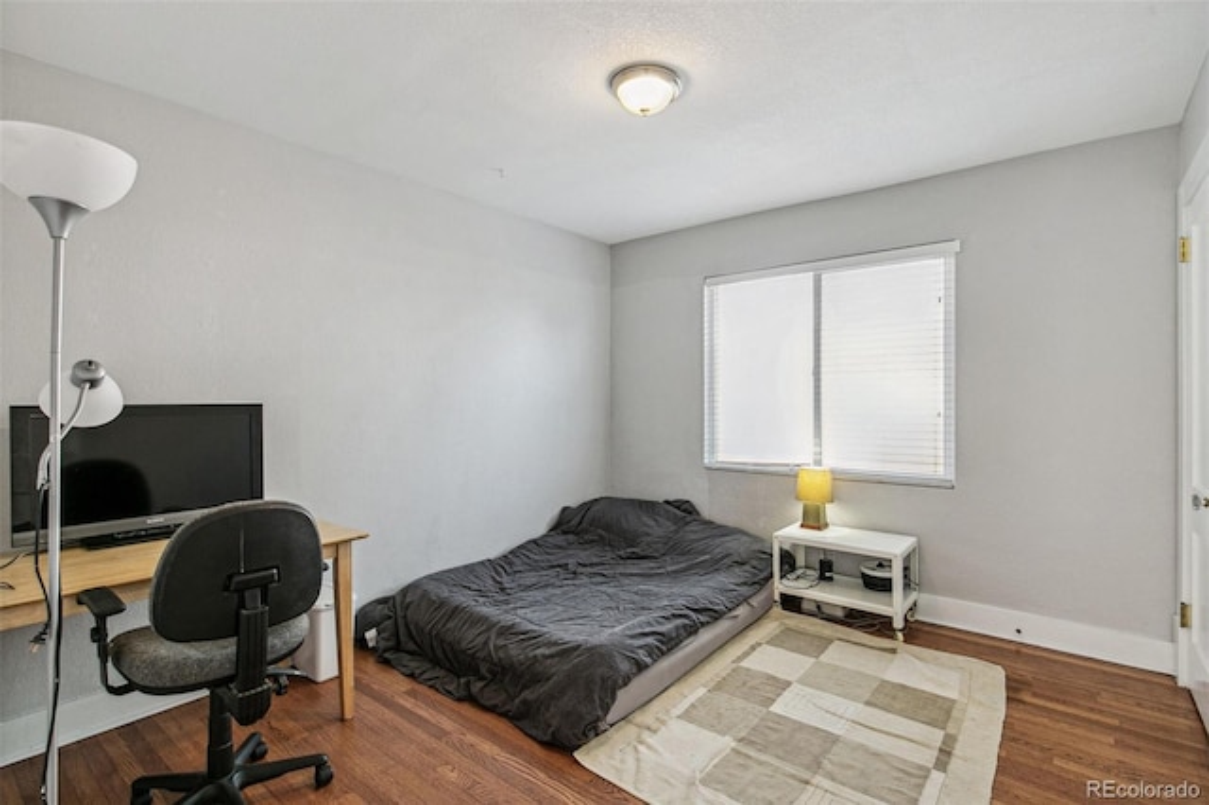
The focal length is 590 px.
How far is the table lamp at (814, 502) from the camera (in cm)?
352.5
